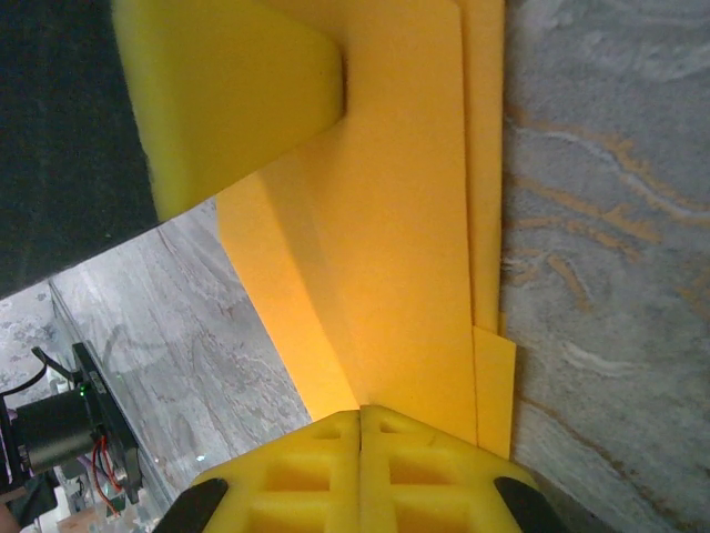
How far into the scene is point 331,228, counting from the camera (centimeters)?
approximately 9 cm
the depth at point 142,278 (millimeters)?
approximately 223 mm
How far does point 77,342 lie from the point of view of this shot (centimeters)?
approximately 50 cm
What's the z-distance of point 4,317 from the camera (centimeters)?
approximately 61 cm
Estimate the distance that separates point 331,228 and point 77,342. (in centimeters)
approximately 53 cm
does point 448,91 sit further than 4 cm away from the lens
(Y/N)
Y
